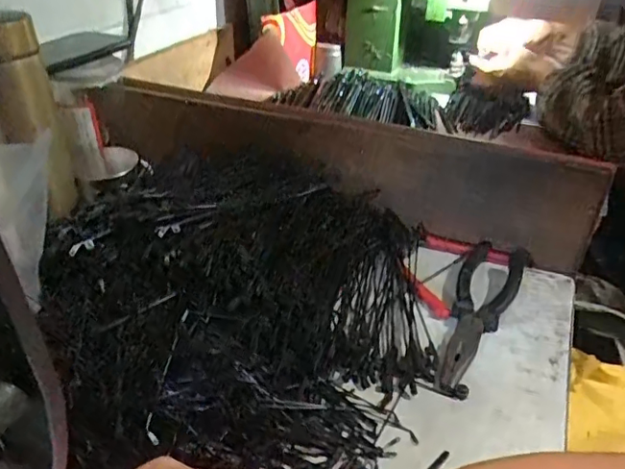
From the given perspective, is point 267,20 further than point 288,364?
Yes

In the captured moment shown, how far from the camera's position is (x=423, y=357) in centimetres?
43.8

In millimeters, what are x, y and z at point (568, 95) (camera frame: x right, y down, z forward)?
(351, -190, 752)

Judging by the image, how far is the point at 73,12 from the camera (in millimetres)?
692

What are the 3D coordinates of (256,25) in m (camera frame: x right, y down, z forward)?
(-0.090, -0.336, 0.886)

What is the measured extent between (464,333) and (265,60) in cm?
63.4

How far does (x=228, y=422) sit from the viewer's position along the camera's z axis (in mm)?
376

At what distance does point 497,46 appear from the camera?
3.192 ft

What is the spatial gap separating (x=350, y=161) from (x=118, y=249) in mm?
252

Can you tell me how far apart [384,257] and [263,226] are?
13.2 cm

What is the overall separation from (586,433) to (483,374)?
0.759 ft

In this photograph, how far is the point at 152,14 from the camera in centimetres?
75.4

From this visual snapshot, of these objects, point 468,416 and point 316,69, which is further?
point 316,69

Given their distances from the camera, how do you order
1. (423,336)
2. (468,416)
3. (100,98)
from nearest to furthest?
(468,416), (423,336), (100,98)

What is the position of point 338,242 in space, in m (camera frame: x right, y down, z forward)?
(0.026, 0.008, 0.542)

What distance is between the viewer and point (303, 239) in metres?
0.519

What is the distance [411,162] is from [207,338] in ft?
0.911

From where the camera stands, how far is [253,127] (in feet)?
1.956

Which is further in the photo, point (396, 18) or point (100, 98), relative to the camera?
point (396, 18)

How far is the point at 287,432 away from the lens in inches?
14.81

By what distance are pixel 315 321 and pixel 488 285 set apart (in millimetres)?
189

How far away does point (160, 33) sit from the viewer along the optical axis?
785 mm

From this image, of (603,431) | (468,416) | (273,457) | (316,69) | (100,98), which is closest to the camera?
(273,457)
